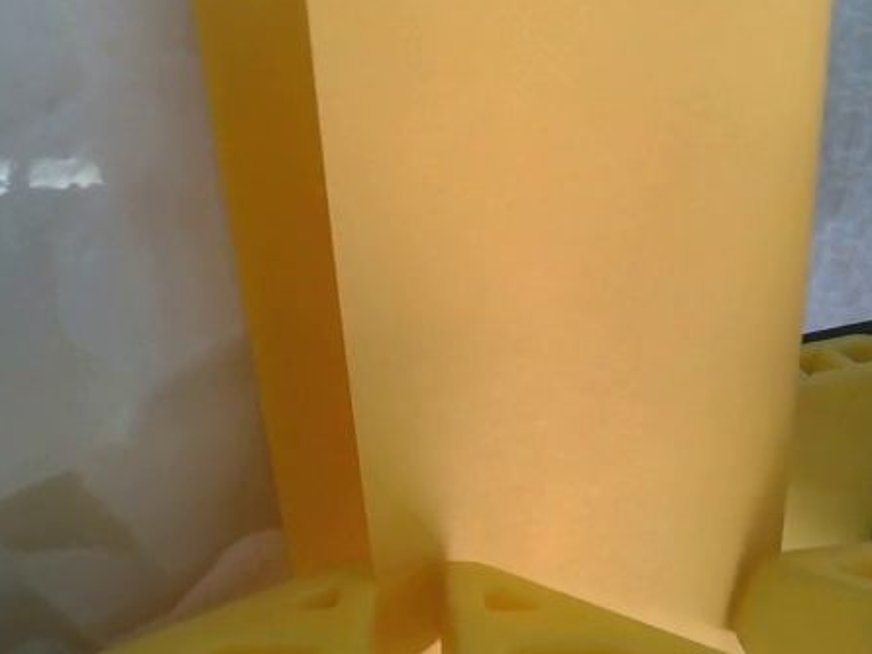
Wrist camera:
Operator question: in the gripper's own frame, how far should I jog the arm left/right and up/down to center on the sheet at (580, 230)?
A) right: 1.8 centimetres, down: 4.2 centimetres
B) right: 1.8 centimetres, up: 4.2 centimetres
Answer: B
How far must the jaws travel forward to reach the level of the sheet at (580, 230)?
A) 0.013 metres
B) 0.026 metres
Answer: A
